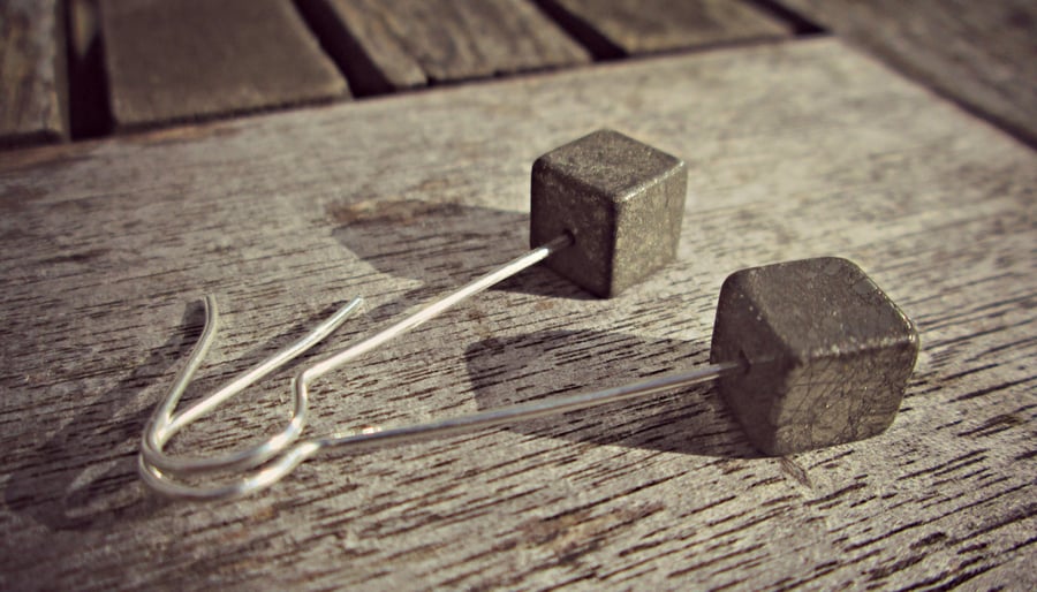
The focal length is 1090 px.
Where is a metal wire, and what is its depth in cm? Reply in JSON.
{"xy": [286, 441], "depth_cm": 4.9}
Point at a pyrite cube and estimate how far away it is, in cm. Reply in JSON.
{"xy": [811, 354], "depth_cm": 4.8}
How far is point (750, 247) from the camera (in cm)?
6.5
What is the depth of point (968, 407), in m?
0.054
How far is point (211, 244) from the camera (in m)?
0.062
